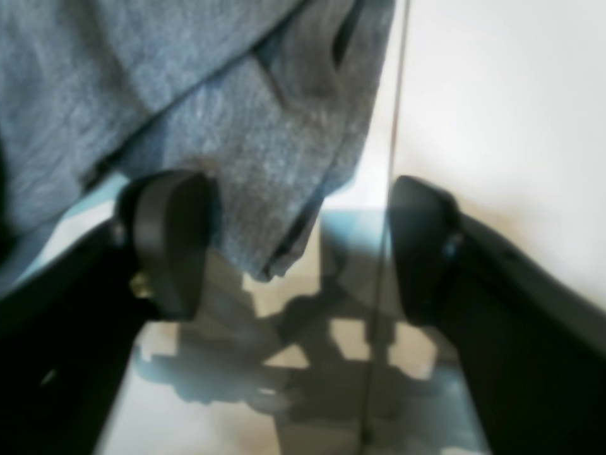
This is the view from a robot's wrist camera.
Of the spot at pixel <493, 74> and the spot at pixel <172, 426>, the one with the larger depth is the spot at pixel <172, 426>.
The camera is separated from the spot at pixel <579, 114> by 0.11 m.
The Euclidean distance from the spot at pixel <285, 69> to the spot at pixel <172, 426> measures 0.16 m.
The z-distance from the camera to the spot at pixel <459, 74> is 0.11 m.
